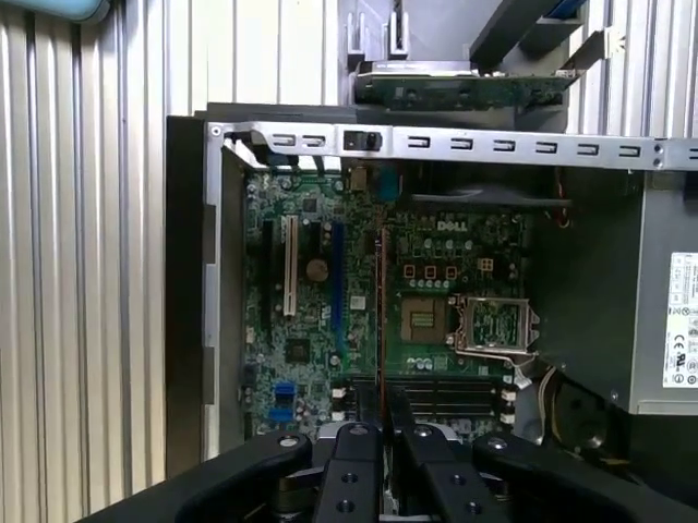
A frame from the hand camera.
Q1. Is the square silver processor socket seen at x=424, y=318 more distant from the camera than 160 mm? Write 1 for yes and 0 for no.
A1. 1

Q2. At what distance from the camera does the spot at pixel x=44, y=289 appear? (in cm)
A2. About 39.0 cm

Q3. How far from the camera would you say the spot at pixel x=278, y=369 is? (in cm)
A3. About 38.7 cm

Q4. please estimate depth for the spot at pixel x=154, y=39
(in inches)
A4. About 14.8 in

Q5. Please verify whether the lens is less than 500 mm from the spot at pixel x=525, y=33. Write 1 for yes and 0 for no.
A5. 1

